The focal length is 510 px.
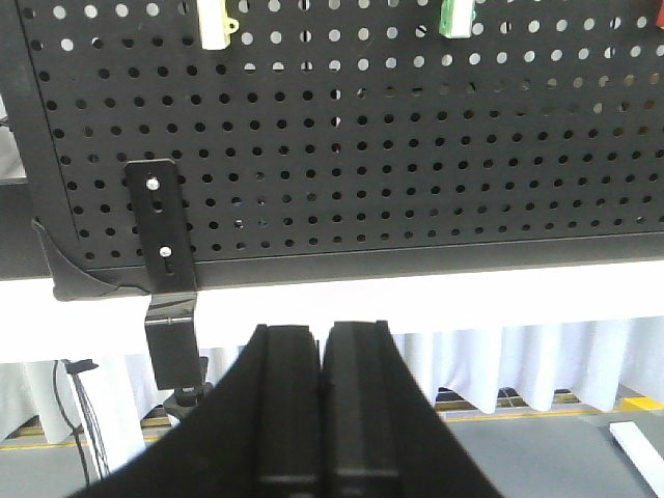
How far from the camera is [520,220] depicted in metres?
0.340

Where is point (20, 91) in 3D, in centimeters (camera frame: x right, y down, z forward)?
(-16.5, -7.4, 28.3)

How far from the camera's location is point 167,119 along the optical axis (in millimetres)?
295

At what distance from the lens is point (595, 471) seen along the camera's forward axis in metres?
1.184

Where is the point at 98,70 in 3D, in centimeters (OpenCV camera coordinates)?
(-12.1, -8.6, 28.1)

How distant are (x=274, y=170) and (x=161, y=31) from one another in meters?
0.098

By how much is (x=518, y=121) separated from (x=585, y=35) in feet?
0.188

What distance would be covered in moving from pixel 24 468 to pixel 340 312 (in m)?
1.254

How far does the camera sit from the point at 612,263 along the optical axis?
1.186ft

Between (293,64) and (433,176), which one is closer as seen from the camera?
(293,64)

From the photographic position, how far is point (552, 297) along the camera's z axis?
351 mm

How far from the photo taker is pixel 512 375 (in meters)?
1.334

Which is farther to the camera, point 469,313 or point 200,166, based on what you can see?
point 469,313

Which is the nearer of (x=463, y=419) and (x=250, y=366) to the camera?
(x=250, y=366)

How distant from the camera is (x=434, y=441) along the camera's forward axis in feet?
0.243

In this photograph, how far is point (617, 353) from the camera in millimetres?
1269

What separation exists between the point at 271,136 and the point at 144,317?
0.138 m

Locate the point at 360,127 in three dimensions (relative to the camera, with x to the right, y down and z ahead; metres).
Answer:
(0.024, -0.059, 0.304)

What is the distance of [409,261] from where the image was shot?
0.348 m

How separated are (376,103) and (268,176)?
0.078m

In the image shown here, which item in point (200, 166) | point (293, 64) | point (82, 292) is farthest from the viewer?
point (82, 292)

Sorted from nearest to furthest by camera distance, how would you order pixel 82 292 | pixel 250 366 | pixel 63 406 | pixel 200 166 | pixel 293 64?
pixel 250 366
pixel 293 64
pixel 200 166
pixel 82 292
pixel 63 406

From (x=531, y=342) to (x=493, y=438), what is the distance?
254mm
